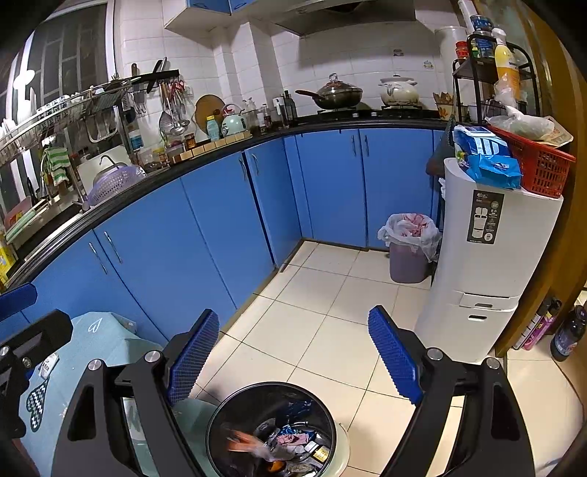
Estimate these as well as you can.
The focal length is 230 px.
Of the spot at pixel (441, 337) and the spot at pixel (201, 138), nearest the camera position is the spot at pixel (441, 337).
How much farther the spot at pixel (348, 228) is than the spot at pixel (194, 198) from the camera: 0.556 meters.
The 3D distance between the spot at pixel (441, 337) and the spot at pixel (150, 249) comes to 1.065 meters.
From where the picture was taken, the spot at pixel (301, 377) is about 0.784 meters away.
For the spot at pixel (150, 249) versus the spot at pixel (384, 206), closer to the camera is the spot at pixel (150, 249).
